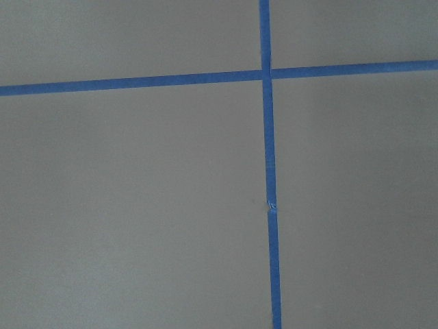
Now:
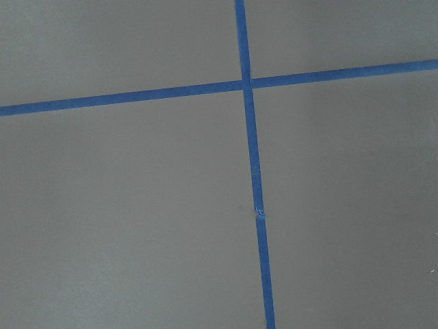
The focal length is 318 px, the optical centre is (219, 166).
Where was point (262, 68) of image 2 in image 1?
[283, 58]
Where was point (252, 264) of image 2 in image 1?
[262, 257]
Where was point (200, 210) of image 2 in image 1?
[212, 201]
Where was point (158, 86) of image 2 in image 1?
[175, 71]
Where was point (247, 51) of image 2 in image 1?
[268, 40]
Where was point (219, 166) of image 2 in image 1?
[233, 158]
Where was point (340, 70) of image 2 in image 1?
[363, 64]
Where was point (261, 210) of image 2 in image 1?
[273, 203]
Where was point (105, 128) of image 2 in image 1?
[118, 113]
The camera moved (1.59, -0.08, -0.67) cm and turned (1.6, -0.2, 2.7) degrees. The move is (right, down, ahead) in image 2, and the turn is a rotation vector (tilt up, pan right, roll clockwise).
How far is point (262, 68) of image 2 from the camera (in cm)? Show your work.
Match in image 1: (283, 58)
Lens distortion: small
Corrected for the turn = (283, 58) rotated by (-1.6, 0.2, -2.7) degrees = (279, 65)
Parallax in x = 279 - 262 = 17 px
Pixels from centre = 279 - 219 = 60 px
Depth = (focal length * move right - pixels from centre * move ahead) / parallax = (318 * 1.59 - 60 * (-0.67)) / 17 = (505.62 - (-40.2)) / 17 = 545.82 / 17 = 32.1 cm
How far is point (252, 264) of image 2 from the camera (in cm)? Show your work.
Match in image 1: (262, 257)
Lens distortion: small
Corrected for the turn = (262, 257) rotated by (-1.6, 0.2, -2.7) degrees = (268, 265)
Parallax in x = 268 - 252 = 16 px
Pixels from centre = 268 - 219 = 49 px
Depth = (focal length * move right - pixels from centre * move ahead) / parallax = (318 * 1.59 - 49 * (-0.67)) / 16 = (505.62 - (-32.83)) / 16 = 538.45 / 16 = 33.7 cm
